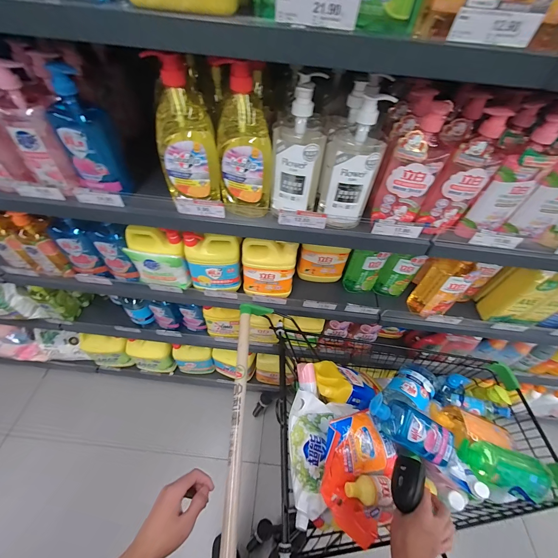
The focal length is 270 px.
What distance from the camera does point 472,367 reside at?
2.988ft

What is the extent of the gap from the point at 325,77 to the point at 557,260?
0.673m

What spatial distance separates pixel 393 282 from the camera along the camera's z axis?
0.857 meters

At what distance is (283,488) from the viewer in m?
0.553

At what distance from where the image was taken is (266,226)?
2.016ft

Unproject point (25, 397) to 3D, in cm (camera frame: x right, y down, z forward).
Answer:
(-136.1, 63.6, 144.3)

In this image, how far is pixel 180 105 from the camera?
47.3cm

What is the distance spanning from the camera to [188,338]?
1.156 meters

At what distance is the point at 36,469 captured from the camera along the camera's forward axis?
1.341 metres

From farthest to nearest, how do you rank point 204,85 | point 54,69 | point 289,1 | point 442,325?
point 442,325, point 204,85, point 54,69, point 289,1

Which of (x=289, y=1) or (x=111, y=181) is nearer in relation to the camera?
(x=289, y=1)

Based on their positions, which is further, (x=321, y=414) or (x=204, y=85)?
(x=321, y=414)

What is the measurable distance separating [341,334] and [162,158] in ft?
2.679

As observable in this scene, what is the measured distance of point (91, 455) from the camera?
4.797 ft

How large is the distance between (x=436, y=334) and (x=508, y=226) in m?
0.522

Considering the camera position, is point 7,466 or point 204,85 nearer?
point 204,85

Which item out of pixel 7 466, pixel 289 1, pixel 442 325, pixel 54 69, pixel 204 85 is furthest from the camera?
pixel 7 466

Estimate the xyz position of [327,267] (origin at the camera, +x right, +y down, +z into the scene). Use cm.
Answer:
(15.5, -3.6, 86.4)

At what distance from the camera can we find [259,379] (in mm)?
1418

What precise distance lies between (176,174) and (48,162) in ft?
0.869

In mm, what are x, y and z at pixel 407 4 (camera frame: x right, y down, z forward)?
(159, -340, 333)

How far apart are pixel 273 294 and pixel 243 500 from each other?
105.5cm

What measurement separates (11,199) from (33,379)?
132.8cm
